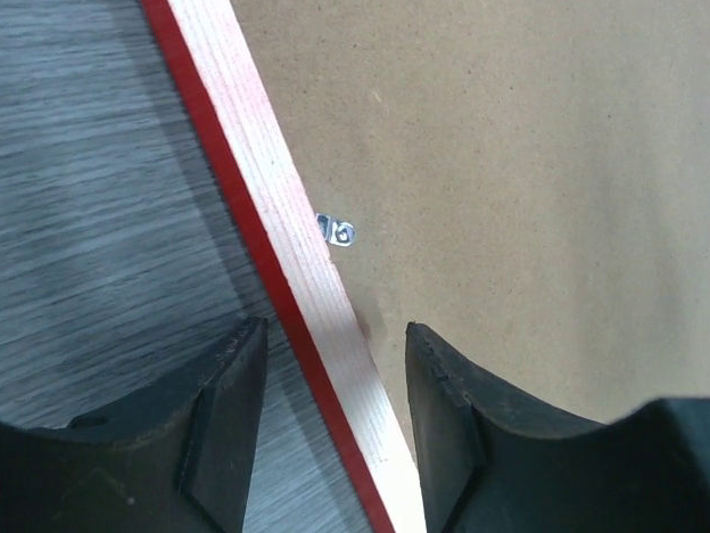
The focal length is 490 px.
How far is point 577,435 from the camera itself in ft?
0.140

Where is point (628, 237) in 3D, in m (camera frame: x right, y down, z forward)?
(0.130, -0.014, 0.235)

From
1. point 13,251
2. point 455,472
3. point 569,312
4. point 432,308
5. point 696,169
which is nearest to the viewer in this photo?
point 455,472

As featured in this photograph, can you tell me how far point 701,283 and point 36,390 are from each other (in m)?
0.314

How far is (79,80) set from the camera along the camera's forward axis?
4.83 inches

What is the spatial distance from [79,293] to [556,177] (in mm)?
180

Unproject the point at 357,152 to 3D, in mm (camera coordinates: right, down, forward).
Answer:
(1, -36, 155)

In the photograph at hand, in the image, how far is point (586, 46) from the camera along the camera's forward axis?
214 millimetres

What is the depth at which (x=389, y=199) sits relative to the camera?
0.532 feet

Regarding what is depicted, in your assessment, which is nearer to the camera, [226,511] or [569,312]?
[226,511]

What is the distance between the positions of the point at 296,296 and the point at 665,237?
212mm

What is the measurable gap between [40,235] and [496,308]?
152 mm

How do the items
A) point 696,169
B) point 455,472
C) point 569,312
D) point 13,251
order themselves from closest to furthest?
point 455,472
point 13,251
point 569,312
point 696,169

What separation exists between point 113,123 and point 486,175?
126 mm

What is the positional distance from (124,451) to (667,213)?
278 millimetres

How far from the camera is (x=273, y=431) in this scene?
6.06 inches

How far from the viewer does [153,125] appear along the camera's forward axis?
132 mm

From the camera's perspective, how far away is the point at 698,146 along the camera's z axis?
26.9 centimetres

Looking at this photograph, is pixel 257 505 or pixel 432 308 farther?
pixel 432 308

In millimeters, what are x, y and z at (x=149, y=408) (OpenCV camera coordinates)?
(-34, 23, 79)

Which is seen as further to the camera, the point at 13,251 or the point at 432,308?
the point at 432,308

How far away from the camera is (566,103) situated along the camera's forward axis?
0.681 feet

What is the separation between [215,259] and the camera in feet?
0.468
